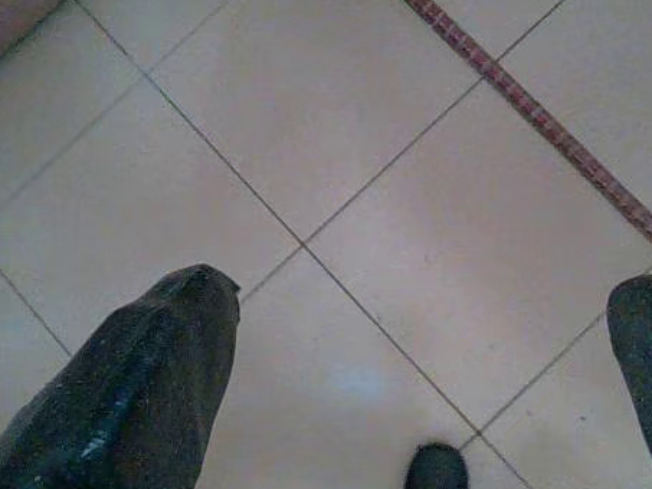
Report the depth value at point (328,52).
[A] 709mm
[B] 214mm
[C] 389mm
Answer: [A] 709mm
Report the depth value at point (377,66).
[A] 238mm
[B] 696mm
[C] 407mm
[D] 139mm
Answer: [B] 696mm
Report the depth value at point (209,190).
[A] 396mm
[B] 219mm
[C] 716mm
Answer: [C] 716mm
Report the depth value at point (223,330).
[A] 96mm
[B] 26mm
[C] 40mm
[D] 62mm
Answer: [A] 96mm
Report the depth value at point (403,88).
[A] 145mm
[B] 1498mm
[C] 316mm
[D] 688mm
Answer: [D] 688mm
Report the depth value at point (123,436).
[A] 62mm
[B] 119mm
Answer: [A] 62mm
